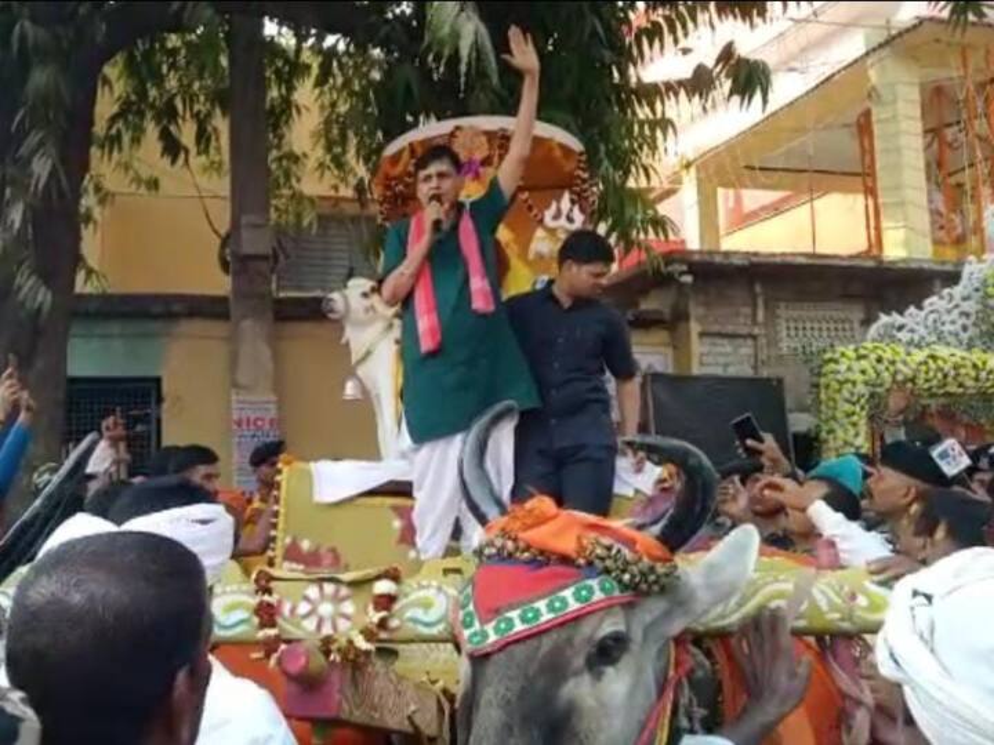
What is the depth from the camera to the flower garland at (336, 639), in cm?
351.2
